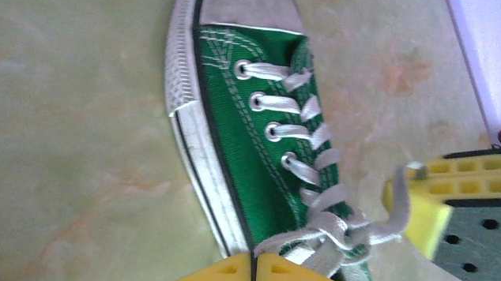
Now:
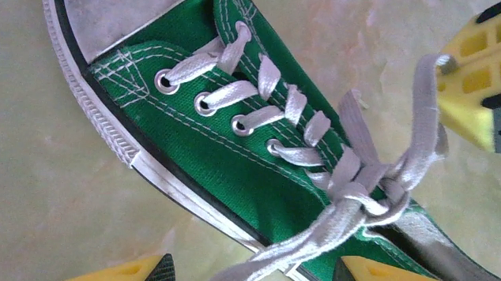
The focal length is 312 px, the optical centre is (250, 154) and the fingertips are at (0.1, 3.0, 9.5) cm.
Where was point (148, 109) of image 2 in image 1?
[219, 77]
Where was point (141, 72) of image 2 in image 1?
[232, 52]
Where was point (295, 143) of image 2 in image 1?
[306, 161]
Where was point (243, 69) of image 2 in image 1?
[297, 94]
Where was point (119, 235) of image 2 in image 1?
[127, 158]
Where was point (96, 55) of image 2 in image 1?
[210, 23]
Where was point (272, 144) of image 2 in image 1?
[288, 155]
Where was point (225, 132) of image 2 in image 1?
[259, 129]
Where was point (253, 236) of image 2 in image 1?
[238, 217]
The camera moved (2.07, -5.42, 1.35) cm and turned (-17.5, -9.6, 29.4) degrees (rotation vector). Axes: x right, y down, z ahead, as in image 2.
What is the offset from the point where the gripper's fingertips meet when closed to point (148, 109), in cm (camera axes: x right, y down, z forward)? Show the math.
In image 1: (219, 77)
Lens distortion: small
Without the rotation = (219, 77) rotated by (17.5, 9.6, -29.4) degrees = (205, -14)
Disparity in y = -14 - 109 = -123 px
Pixels from centre = -14 - 154 = -168 px
Depth = (focal length * move down - pixels from centre * move ahead) / disparity = (312 * (-5.42) - (-168) * 1.35) / (-123) = (-1691.04 - (-226.8)) / (-123) = -1464.24 / (-123) = 11.9 cm
Right of the camera = (x - centre x) * depth / focal length = (148 - 250) * 11.9 / 312 = -3.9 cm
Down from the camera = (y - centre y) * depth / focal length = (109 - 154) * 11.9 / 312 = -1.7 cm
From the fingertips = (right, down, depth) - fingertips = (-3.9, -1.7, 11.9) - (0.1, 3.0, 9.5) = (-4.0, -4.7, 2.4) cm
Between the fingers? no
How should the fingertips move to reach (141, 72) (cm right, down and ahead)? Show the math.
In image 1: (232, 52)
Lens distortion: small
Without the rotation = (232, 52) rotated by (17.5, 9.6, -29.4) degrees = (202, -50)
Disparity in y = -50 - 72 = -122 px
Pixels from centre = -50 - 154 = -204 px
Depth = (focal length * move down - pixels from centre * move ahead) / disparity = (312 * (-5.42) - (-204) * 1.35) / (-122) = (-1691.04 - (-275.4)) / (-122) = -1415.64 / (-122) = 11.6 cm
Right of the camera = (x - centre x) * depth / focal length = (141 - 250) * 11.6 / 312 = -4.1 cm
Down from the camera = (y - centre y) * depth / focal length = (72 - 154) * 11.6 / 312 = -3.0 cm
From the fingertips = (right, down, depth) - fingertips = (-4.1, -3.0, 11.6) - (0.1, 3.0, 9.5) = (-4.2, -6.0, 2.1) cm
Between the fingers? no
